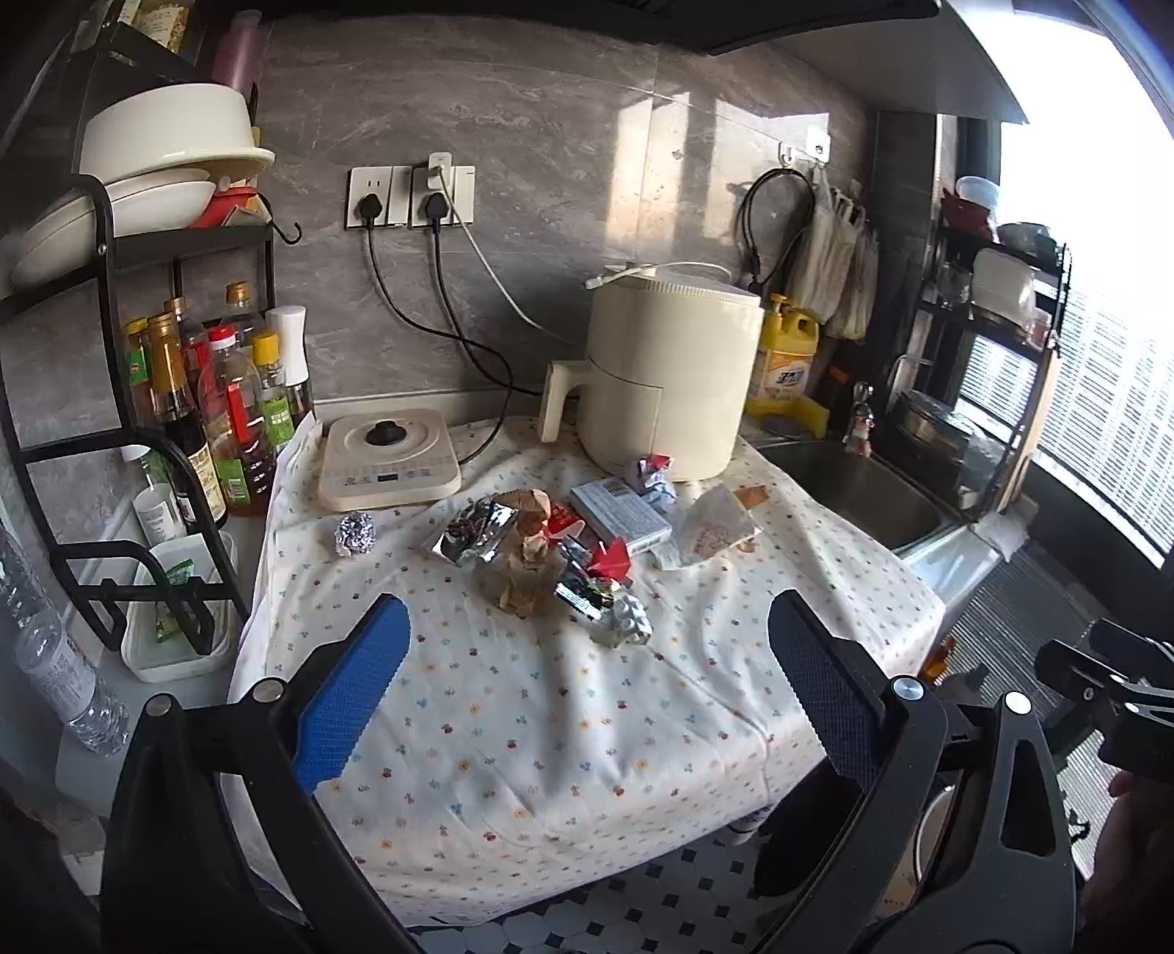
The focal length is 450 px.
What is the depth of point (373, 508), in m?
0.46
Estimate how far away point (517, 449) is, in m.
0.62
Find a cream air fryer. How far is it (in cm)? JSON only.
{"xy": [662, 379], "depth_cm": 50.7}
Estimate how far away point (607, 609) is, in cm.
35.2
